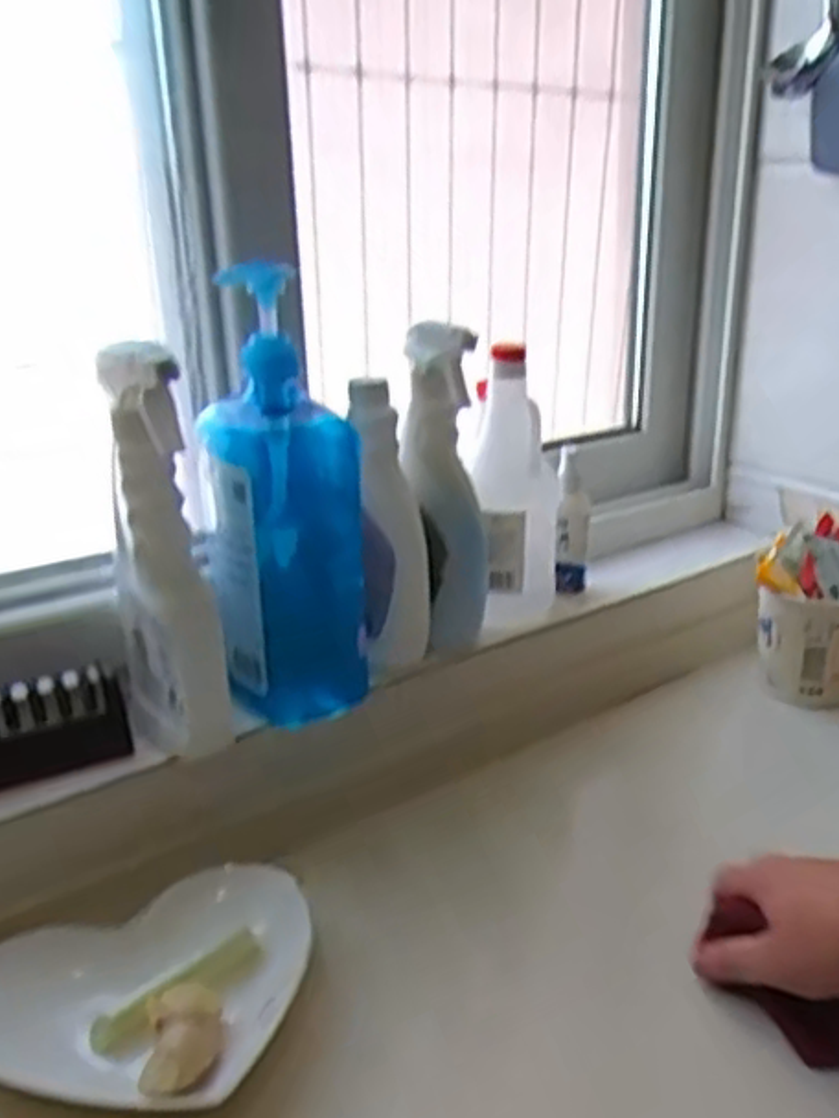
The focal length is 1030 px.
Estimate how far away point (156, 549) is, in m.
0.61
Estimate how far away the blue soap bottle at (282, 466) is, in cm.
67.9
